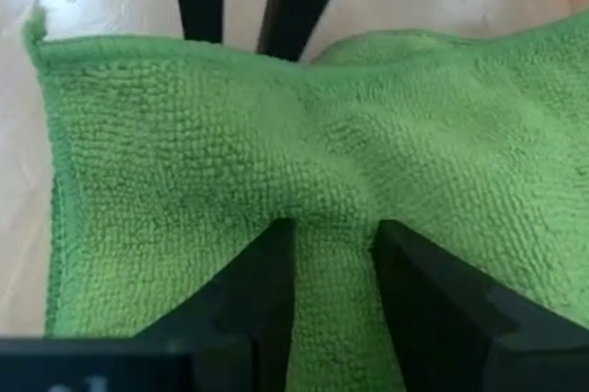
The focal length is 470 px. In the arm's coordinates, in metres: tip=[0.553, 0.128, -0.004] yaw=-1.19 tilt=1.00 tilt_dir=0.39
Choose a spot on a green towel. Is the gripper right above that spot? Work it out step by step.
Green towel: at (550, 142)
Where the gripper would land: (347, 249)
Offset right in the image ~ 0.053 m
Offset up in the image ~ 0.026 m
Image right, in the arm's axes = (cos(yaw), sin(yaw)) = (cos(-1.19), sin(-1.19)) = (0.372, -0.928)
Image up, in the arm's axes = (-sin(yaw), cos(yaw)) = (0.928, 0.372)
Move = offset right * image right + offset up * image up = 0.053 * (0.372, -0.928) + 0.026 * (0.928, 0.372) = (0.044, -0.040) m
Goal = tip + move = (0.553, 0.128) + (0.044, -0.040) = (0.597, 0.088) m
Distance to move = sqrt(0.044**2 + (-0.040)**2) = 0.059 m
Lined up (within 0.02 m)? 0.059 >= 0.02, so no
